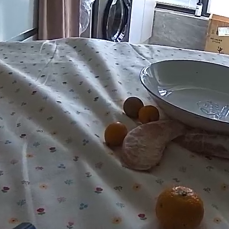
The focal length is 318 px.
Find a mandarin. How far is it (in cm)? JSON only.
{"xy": [179, 210], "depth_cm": 24.5}
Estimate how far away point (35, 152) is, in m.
0.32
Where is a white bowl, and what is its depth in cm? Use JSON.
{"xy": [215, 98], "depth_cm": 45.7}
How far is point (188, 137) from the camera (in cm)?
34.9
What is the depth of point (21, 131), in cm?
35.0
